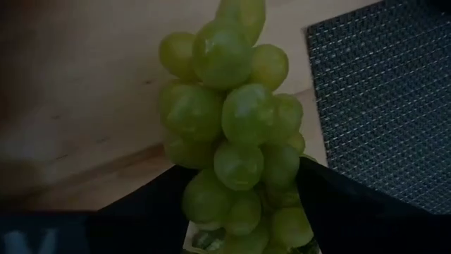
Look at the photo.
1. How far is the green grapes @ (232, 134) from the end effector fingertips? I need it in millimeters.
The fingertips are 41 millimeters from the green grapes @ (232, 134).
